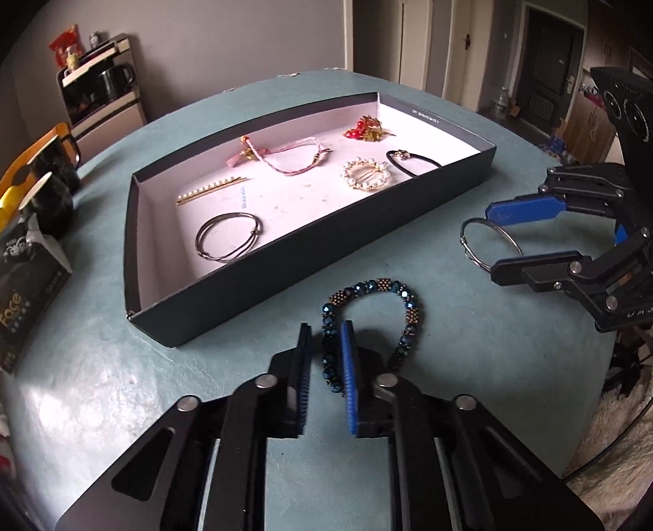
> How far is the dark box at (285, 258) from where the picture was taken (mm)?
128 mm.
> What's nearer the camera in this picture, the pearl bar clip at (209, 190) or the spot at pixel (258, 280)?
The spot at pixel (258, 280).
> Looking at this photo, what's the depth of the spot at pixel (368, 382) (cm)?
7.9 cm.
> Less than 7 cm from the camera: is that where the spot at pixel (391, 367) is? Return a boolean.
False
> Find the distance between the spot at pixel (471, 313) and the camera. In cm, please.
13.2 cm.
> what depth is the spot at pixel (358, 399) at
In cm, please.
7.3 cm.
